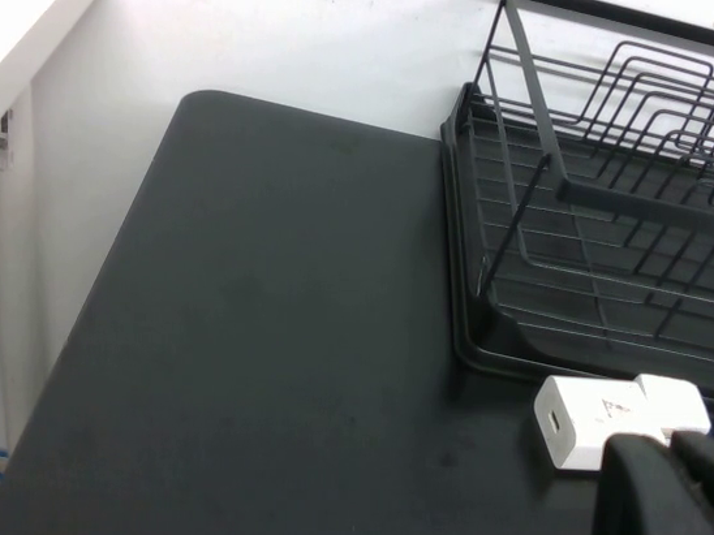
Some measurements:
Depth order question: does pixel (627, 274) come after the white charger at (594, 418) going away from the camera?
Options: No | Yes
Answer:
Yes
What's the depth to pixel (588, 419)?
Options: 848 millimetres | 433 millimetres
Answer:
433 millimetres
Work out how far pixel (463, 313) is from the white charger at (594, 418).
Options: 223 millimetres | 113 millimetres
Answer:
113 millimetres
